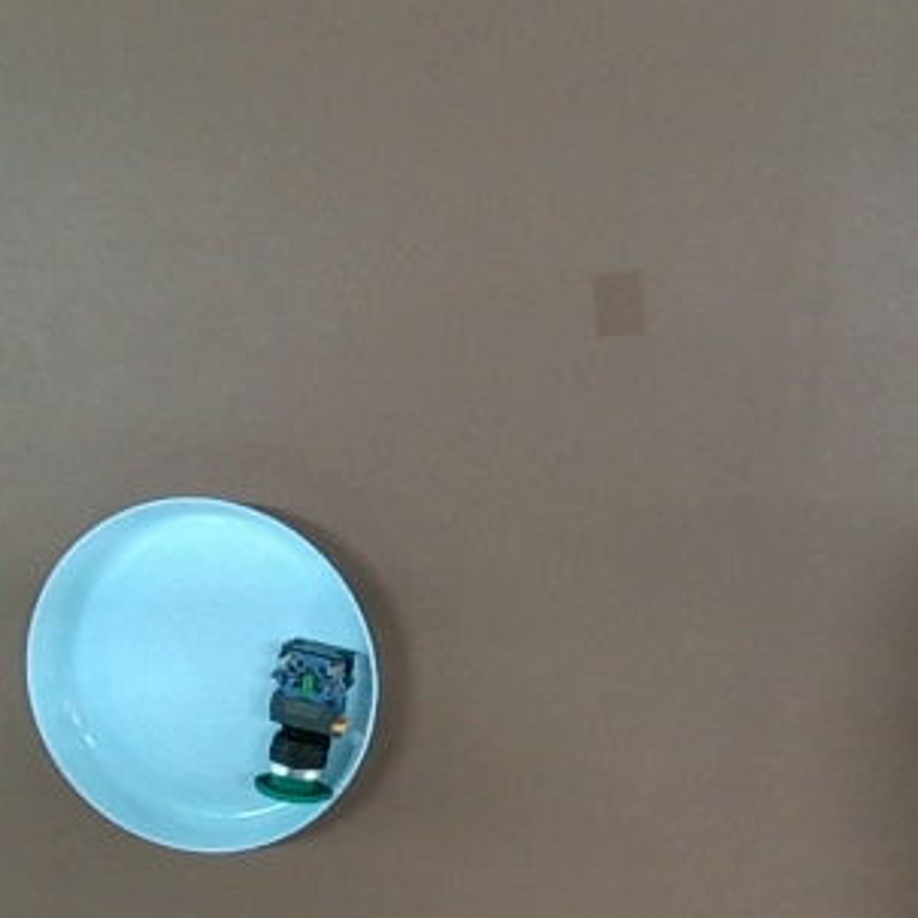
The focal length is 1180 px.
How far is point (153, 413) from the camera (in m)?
0.588
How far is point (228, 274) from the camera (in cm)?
57.3
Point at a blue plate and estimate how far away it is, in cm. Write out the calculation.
Location: (168, 610)
Edges: (202, 501), (202, 849)
Apparent size = 849 - 501 = 348 px
Real size ≈ 18.0 cm
Distance = focal length * real size / apparent size = 1180 * 18.0 / 348 = 61.0 cm
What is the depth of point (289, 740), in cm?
58.3
